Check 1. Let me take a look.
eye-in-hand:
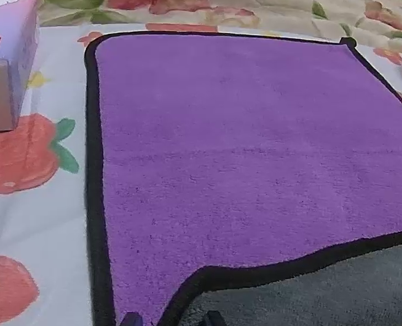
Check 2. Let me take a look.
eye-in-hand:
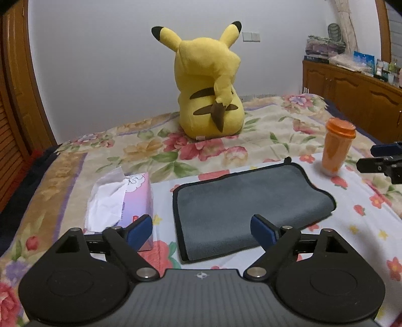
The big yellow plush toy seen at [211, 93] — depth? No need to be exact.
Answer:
56 cm
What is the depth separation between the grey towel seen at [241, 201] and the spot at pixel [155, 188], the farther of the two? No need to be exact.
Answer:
8 cm
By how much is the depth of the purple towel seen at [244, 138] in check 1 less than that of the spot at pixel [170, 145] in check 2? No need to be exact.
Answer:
36 cm
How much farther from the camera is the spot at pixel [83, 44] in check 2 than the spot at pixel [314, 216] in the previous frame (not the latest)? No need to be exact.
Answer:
77 cm
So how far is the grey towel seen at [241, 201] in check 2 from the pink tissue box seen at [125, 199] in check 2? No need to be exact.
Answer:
21 cm
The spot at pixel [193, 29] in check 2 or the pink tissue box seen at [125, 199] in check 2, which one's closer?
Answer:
the pink tissue box seen at [125, 199] in check 2
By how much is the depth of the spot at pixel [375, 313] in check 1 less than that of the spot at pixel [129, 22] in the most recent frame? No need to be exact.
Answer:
85 cm
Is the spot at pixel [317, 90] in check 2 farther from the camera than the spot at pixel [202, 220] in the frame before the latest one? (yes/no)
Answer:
yes
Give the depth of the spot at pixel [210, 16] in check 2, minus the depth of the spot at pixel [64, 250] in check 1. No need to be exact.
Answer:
93 cm
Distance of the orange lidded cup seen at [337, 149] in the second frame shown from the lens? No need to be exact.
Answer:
35 cm
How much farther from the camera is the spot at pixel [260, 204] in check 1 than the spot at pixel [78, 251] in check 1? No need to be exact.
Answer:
4 cm
